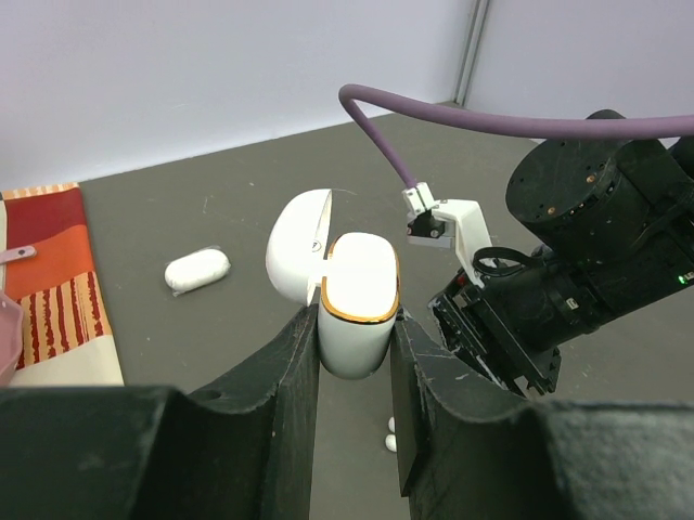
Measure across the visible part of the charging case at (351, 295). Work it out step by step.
Actual size ≈ 5.6 cm
Edges: (291, 201), (386, 351)
Size in the image = sqrt((386 - 291)^2 + (351 - 201)^2) = 178 px
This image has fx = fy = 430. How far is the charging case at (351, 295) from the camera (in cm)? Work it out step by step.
Depth = focal length * actual size / size in the image = 430 * 5.6 / 178 = 13.5 cm
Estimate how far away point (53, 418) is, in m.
0.033
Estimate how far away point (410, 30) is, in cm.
82.0
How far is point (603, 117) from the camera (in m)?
0.204
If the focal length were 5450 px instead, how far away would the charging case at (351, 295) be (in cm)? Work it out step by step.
Depth = focal length * actual size / size in the image = 5450 * 5.6 / 178 = 171.5 cm
